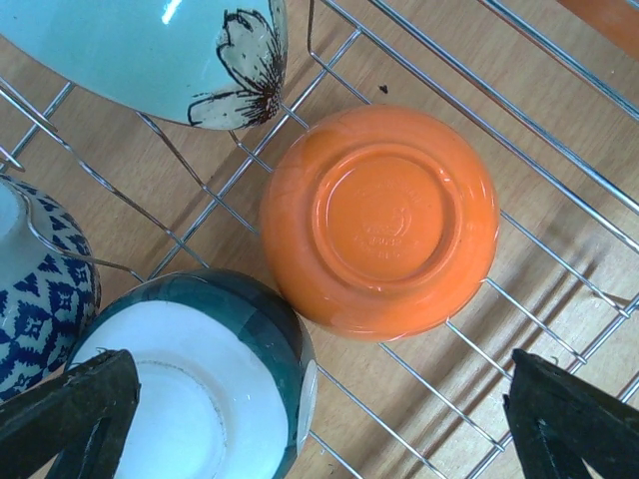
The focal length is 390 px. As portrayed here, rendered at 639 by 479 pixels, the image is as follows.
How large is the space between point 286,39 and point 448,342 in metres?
0.177

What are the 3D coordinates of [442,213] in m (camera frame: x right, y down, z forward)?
(0.047, -0.009, 0.144)

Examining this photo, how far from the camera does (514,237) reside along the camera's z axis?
219 mm

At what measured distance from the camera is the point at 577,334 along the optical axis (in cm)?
21.5

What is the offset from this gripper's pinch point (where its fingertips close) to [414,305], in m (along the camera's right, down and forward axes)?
(0.037, -0.007, 0.054)

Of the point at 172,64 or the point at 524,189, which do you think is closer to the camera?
the point at 172,64

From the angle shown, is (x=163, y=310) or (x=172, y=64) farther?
(x=163, y=310)

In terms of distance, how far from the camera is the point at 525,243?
21.9 centimetres

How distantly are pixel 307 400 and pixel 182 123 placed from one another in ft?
0.401

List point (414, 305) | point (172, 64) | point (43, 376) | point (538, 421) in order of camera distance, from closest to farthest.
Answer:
point (538, 421) < point (172, 64) < point (414, 305) < point (43, 376)

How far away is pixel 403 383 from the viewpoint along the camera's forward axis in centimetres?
22.3

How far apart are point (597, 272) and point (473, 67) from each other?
135mm

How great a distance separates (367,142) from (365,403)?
15.3cm

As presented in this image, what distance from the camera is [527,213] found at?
0.718 ft

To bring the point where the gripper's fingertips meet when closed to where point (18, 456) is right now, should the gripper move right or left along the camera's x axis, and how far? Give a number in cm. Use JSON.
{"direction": "left", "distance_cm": 4.6}

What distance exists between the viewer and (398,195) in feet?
0.476

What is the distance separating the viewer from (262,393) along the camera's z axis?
143 mm

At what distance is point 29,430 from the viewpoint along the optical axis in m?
0.061

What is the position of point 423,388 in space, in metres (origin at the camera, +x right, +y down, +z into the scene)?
(0.061, 0.087, 0.222)

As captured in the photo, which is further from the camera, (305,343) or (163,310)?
(305,343)

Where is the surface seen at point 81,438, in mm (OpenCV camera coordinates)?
(-49, 42, 80)

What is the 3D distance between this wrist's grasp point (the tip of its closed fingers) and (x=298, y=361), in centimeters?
7.5

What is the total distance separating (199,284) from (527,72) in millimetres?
212

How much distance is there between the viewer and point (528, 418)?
3.33 inches

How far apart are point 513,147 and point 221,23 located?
0.491 ft

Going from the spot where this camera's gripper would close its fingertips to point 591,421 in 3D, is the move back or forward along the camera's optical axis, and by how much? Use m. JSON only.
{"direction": "back", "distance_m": 0.029}

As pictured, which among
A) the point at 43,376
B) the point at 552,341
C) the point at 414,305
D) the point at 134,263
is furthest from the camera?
the point at 134,263
